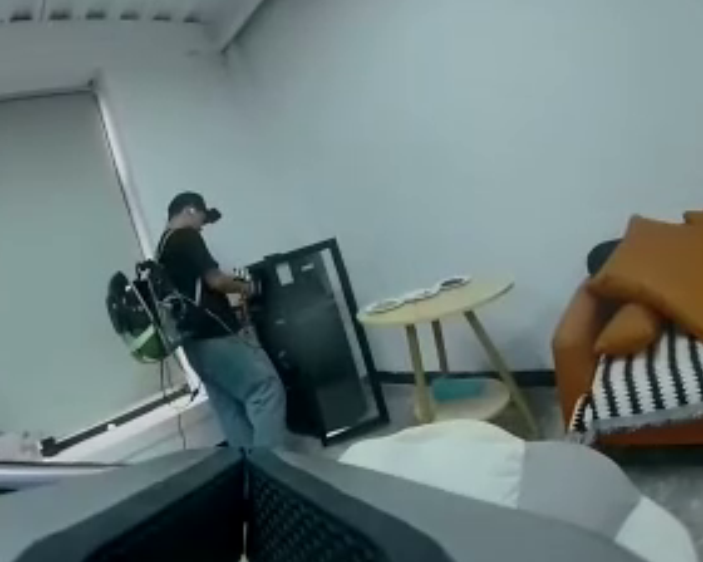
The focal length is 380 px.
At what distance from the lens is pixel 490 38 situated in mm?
1590

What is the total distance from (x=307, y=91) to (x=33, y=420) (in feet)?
8.61

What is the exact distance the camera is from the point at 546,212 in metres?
1.72

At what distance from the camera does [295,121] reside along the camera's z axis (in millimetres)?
2420

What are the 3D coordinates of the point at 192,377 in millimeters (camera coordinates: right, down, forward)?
(-994, 638, 2231)

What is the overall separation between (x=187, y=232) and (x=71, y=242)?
919 mm

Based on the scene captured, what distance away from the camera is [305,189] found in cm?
255.0

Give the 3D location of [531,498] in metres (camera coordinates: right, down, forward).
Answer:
(0.405, 0.462, 0.766)

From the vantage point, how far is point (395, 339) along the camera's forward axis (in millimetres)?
2466

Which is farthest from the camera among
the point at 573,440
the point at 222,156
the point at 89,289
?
the point at 222,156

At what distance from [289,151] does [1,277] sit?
2.03m

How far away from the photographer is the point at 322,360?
78.88 inches

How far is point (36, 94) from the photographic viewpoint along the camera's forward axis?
1.68 metres

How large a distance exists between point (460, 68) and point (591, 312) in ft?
4.06

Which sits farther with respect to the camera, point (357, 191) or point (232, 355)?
point (357, 191)

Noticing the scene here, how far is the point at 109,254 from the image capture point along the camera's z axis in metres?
1.98

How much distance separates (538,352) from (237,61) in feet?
9.20

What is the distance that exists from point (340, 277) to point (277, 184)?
3.587 feet

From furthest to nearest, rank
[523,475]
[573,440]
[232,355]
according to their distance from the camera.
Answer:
[232,355] > [573,440] > [523,475]

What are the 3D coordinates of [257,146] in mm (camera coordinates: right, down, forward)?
(-676, -1013, 2659)

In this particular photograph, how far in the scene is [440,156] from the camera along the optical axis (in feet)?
6.37

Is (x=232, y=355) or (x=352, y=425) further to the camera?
(x=352, y=425)
